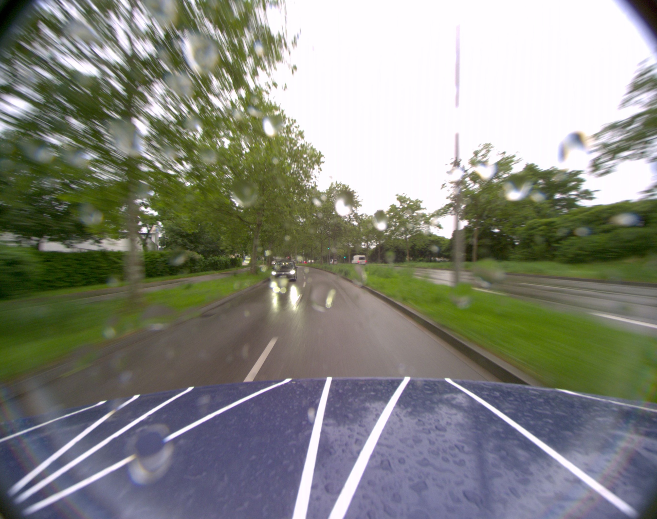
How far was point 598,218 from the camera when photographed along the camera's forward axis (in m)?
20.5

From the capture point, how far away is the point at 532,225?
2565cm

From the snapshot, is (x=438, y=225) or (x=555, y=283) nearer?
(x=555, y=283)

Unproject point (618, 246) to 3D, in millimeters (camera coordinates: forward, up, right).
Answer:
(17427, 1137, 21840)

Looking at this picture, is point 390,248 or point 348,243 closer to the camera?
point 390,248

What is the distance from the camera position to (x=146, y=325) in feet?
18.9

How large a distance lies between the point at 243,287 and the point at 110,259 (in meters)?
11.7

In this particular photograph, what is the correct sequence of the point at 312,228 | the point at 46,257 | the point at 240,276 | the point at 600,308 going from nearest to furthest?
the point at 600,308
the point at 46,257
the point at 240,276
the point at 312,228

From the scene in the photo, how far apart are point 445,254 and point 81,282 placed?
47.6 m

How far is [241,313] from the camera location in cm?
764

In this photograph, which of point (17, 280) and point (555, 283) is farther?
point (555, 283)

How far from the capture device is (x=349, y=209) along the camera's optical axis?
3323cm

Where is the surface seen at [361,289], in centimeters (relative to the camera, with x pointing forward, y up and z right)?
(1194, -139, 161)

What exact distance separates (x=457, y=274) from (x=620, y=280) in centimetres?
1052

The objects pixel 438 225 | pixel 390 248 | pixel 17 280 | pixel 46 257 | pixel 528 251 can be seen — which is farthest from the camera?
pixel 390 248

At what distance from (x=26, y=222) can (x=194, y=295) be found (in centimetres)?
1142

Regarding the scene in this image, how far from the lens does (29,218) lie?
39.7 feet

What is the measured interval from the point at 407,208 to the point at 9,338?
1538 inches

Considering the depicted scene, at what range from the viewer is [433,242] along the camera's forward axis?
4504 centimetres

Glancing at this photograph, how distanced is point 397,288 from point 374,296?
5.52ft

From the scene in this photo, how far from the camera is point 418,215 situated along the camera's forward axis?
38.1 m

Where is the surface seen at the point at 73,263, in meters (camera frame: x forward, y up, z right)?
(14.28, -0.11, -15.84)

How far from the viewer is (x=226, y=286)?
1324 cm
